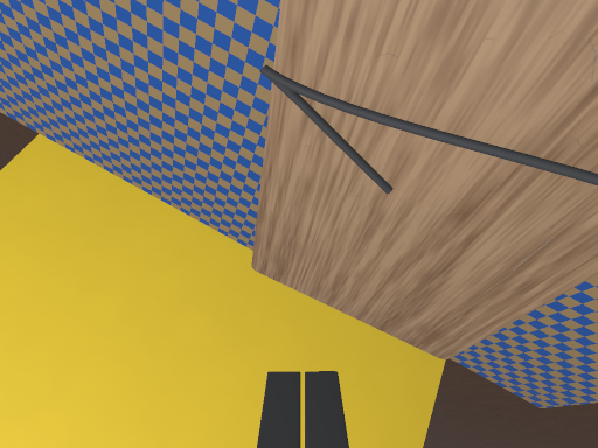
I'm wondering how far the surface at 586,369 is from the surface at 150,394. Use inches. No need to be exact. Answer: 20 inches
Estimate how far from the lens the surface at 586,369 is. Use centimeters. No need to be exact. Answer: 38 centimeters
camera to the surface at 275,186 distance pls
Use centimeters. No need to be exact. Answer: 35 centimeters
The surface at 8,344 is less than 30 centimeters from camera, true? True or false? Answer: false
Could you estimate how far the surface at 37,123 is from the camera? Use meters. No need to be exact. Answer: 0.44 meters
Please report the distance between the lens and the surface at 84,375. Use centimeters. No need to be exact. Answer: 60 centimeters
